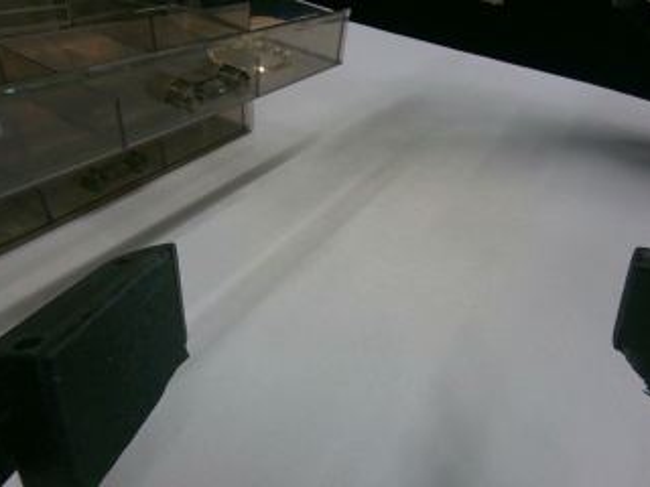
What's the depth of pixel (242, 453) in this frame? I need it in cm. Tell me briefly.
14.7cm, roughly.
Does pixel (358, 315) sit beyond the 30cm mark from the camera? Reply YES or NO.
NO.
what is distance of pixel (236, 65) to the camera
I need it in cm. Tell me briefly.
About 19.2cm.
How much extra depth does pixel (291, 157) have over pixel (594, 404)? I need it in cm. Tell me briefly.
Roughly 14.2cm.
